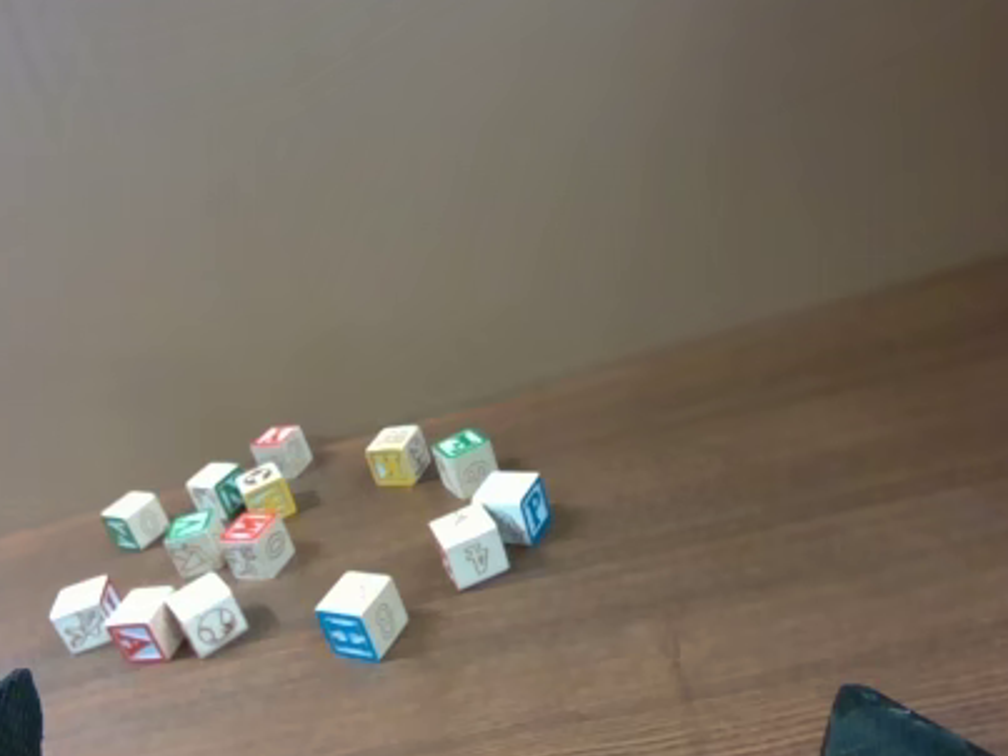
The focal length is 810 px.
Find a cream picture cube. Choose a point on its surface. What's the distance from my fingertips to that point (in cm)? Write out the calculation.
Where the fingertips would meet: at (430, 724), depth ≈ 9.5 cm
Cream picture cube: at (208, 617), depth ≈ 43.6 cm
Forward = object depth − fingertip depth = 43.6 − 9.5 = 34.1 cm
Right of the fingertips ≈ -12.0 cm
Down from the fingertips ≈ 6.8 cm
Straight-line distance = √(forward² + right² + down²) = √(34.1² + (-12.0)² + 6.8²) = 36.8 cm
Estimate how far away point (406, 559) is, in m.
0.469
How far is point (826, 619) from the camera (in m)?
0.335
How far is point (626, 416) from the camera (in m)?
0.544
